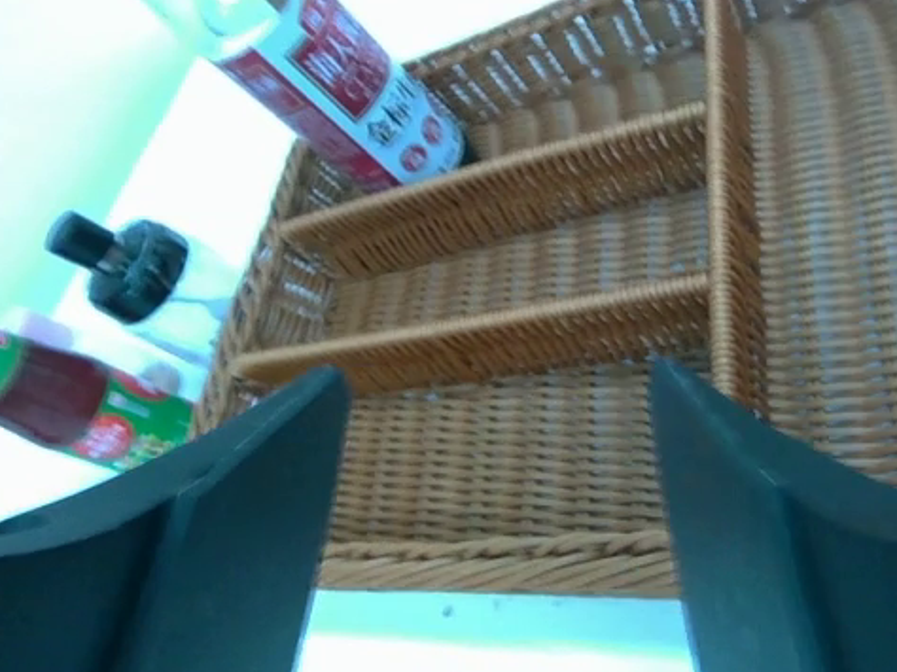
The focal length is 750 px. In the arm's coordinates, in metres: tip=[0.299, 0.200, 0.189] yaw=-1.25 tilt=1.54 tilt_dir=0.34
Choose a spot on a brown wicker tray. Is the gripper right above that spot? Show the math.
Brown wicker tray: at (807, 158)
Spot straight below the gripper: (744, 576)
Offset right in the picture ≈ 0.064 m
Offset up in the picture ≈ 0.166 m
Picture right, in the arm's axes = (cos(yaw), sin(yaw)) = (cos(-1.25), sin(-1.25)) = (0.315, -0.949)
Picture up, in the arm's axes = (-sin(yaw), cos(yaw)) = (0.949, 0.315)
Move = offset right × picture right + offset up × picture up = 0.064 × (0.315, -0.949) + 0.166 × (0.949, 0.315) = (0.178, -0.008) m
New position = tip + move = (0.299, 0.200) + (0.178, -0.008) = (0.477, 0.192) m
Length of the move = √(0.178² + (-0.008)²) = 0.178 m
Lined up (within 0.02 m)? 0.178 ≥ 0.02, so no
